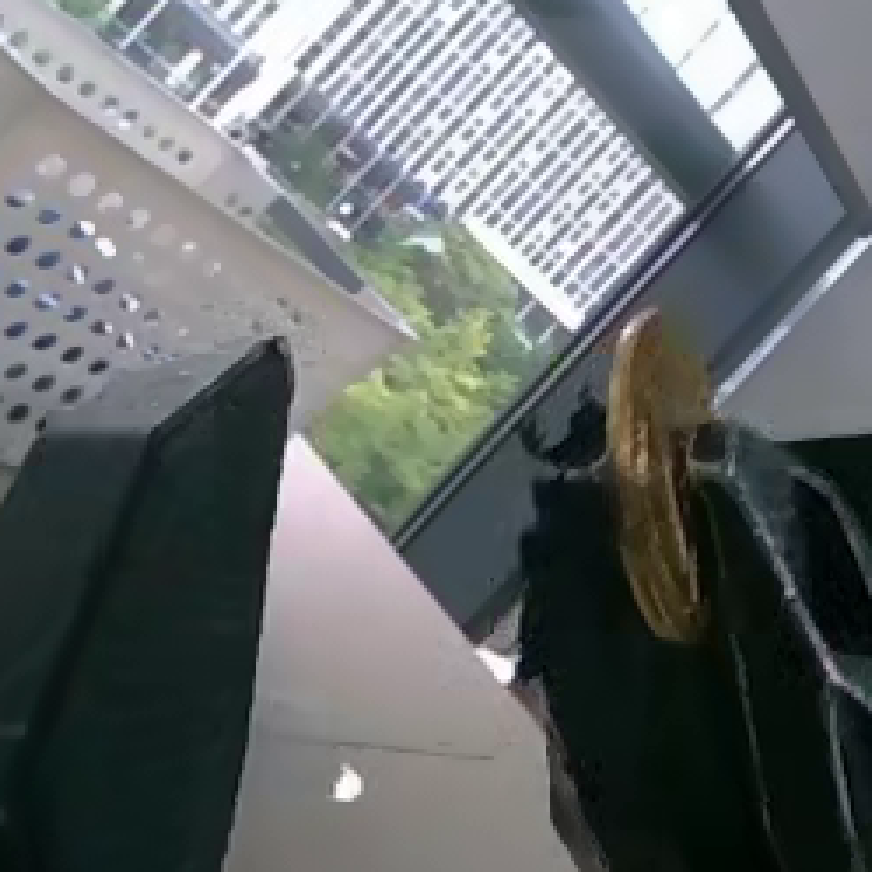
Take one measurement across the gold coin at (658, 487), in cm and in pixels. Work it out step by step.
Actual size ≈ 2.4 cm
Edge pixels: (653, 631), (664, 316)
Size in pixels = √((664 - 653)² + (631 - 316)²) = 315 px
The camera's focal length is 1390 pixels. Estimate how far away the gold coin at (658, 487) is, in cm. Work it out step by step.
Distance from the camera = focal length · actual size / size in pixels = 1390 · 2.4 / 315 = 10.6 cm
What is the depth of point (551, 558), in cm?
10.2
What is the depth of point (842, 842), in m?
0.102
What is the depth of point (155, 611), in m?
0.074
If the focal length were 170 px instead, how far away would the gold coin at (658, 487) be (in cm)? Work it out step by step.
Distance from the camera = focal length · actual size / size in pixels = 170 · 2.4 / 315 = 1.3 cm
